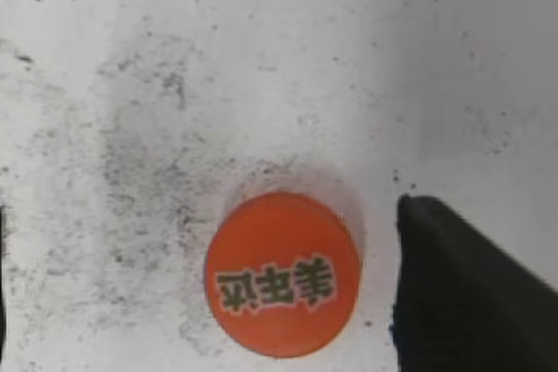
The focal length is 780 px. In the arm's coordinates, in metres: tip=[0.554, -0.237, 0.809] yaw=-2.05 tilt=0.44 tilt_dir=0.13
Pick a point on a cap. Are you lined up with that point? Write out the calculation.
Cap: at (282, 276)
Where the gripper would land: (228, 234)
Offset right in the picture ≈ 0.010 m
Offset up in the picture ≈ -0.006 m
Picture right, in the arm's axes = (cos(yaw), sin(yaw)) = (cos(-2.05), sin(-2.05)) = (-0.461, -0.887)
Picture up, in the arm's axes = (-sin(yaw), cos(yaw)) = (0.887, -0.461)
Move = offset right × picture right + offset up × picture up = 0.010 × (-0.461, -0.887) + (-0.006) × (0.887, -0.461) = (-0.010, -0.006) m
Target = tip + move = (0.554, -0.237) + (-0.010, -0.006) = (0.544, -0.243) m
Length of the move = √((-0.010)² + (-0.006)²) = 0.012 m
Lined up (within 0.02 m)? 0.012 < 0.02, so yes
